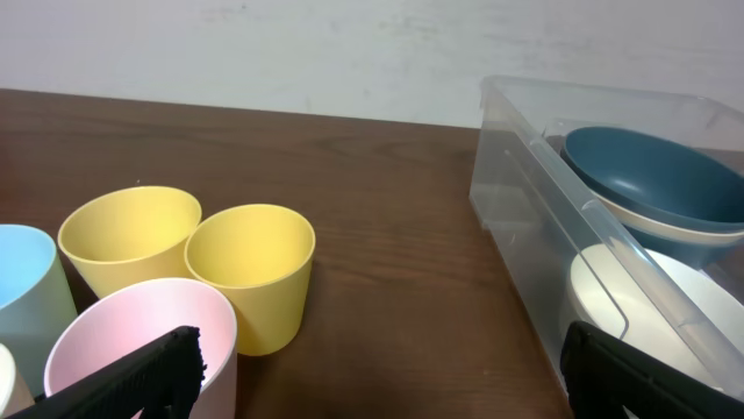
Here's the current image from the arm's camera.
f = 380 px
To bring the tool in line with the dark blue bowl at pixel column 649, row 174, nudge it right.
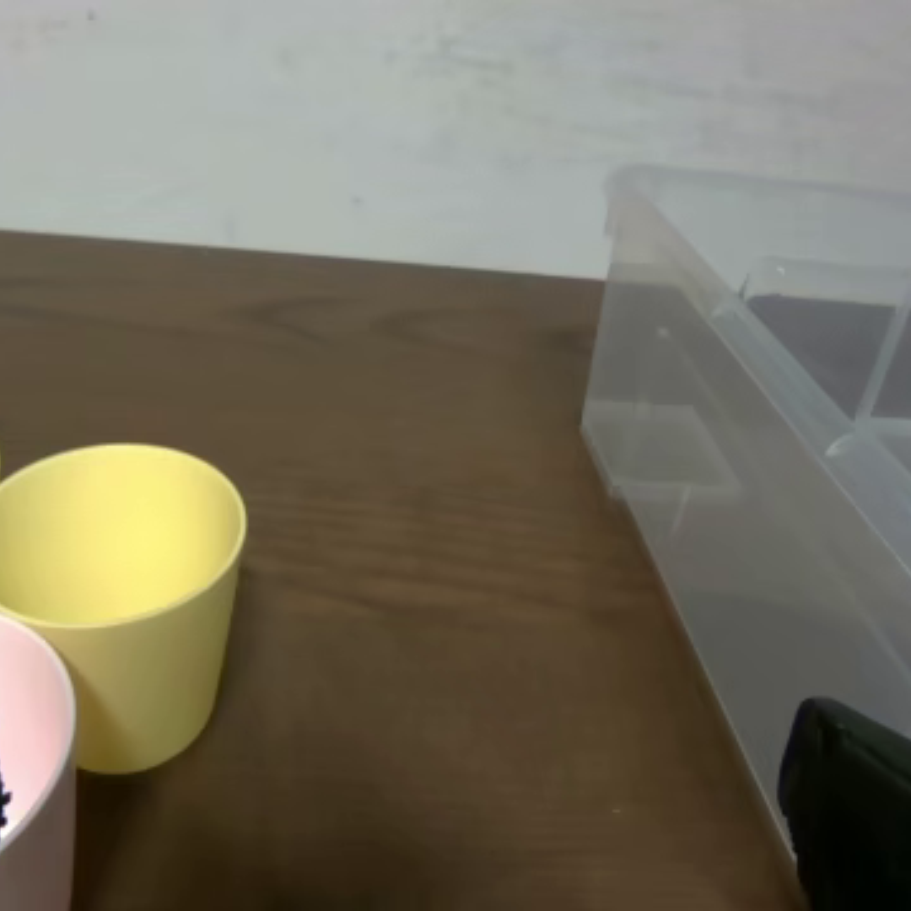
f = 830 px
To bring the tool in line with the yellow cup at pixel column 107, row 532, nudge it left.
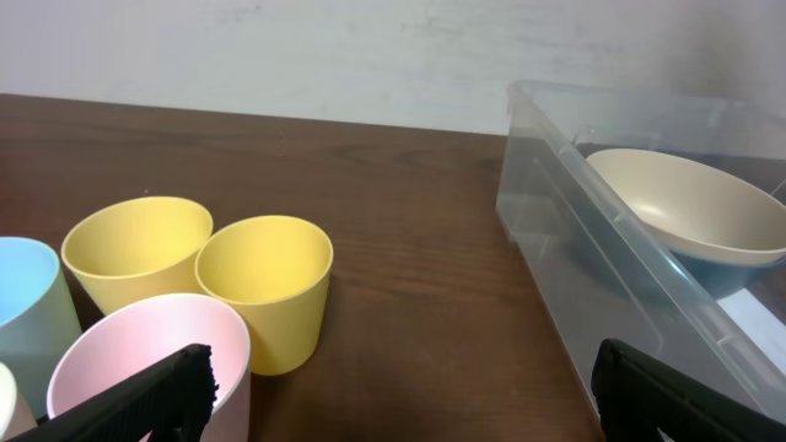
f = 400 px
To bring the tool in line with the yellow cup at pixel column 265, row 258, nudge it left.
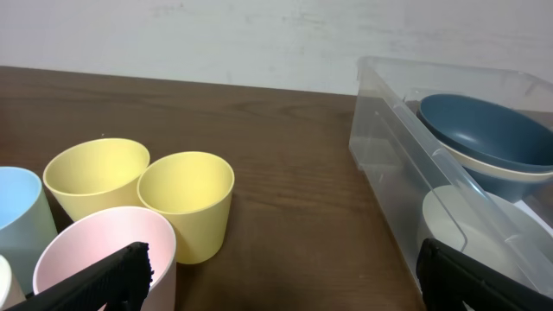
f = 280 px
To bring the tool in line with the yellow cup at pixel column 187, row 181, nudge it left.
